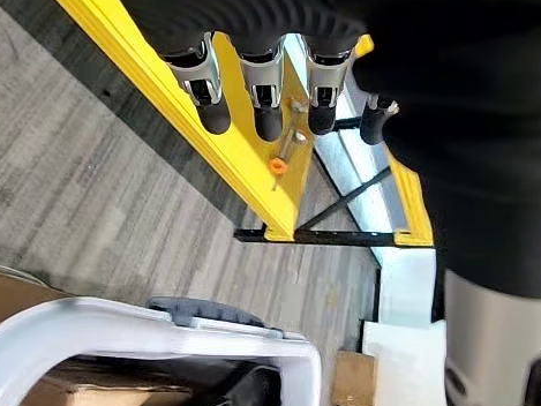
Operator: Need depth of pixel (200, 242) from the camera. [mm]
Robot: 879 mm
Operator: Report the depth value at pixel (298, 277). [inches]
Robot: 49.7 in
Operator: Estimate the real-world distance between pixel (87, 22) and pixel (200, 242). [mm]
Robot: 516 mm
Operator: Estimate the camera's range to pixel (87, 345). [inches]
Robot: 7.0 in
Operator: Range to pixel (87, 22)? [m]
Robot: 0.487 m
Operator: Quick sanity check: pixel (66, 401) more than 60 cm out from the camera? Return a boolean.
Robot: false
